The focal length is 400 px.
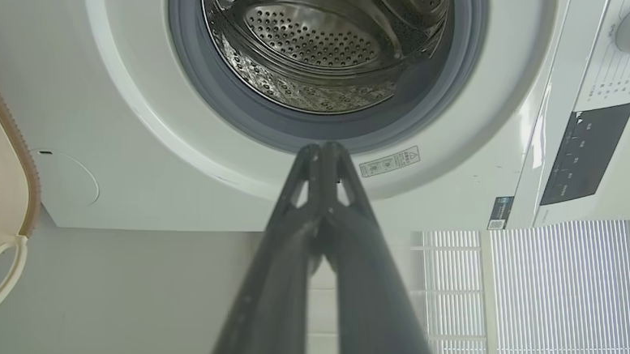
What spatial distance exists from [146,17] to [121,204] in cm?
30.3

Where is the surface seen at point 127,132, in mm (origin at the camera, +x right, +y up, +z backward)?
(-241, 58, -515)

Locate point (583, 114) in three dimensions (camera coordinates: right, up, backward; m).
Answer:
(0.320, 0.073, -0.452)

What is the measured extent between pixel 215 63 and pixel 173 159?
0.14 meters

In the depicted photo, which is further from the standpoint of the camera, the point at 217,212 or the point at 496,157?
the point at 217,212

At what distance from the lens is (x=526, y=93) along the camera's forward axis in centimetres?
43.0

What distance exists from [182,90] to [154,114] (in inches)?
2.16

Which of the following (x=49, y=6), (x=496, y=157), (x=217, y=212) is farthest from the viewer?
(x=217, y=212)

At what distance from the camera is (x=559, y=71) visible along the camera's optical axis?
1.353 feet

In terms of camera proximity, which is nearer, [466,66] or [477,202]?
[466,66]

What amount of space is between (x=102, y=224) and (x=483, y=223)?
1.911 feet

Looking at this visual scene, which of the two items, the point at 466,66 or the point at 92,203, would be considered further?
the point at 92,203

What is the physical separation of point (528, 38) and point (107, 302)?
889 mm

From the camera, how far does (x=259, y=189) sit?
1.872 feet

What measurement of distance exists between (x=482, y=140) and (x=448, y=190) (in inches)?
3.38

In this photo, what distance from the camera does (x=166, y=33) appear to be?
1.433ft

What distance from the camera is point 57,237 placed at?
2.329 ft

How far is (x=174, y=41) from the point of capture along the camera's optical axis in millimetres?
440

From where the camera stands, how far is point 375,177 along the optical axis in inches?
21.69

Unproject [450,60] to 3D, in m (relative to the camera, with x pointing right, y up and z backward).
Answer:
(0.150, 0.130, -0.426)

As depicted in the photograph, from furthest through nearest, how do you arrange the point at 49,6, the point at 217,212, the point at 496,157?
the point at 217,212
the point at 496,157
the point at 49,6

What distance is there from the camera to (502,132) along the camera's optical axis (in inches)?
18.39

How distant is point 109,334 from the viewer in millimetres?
862
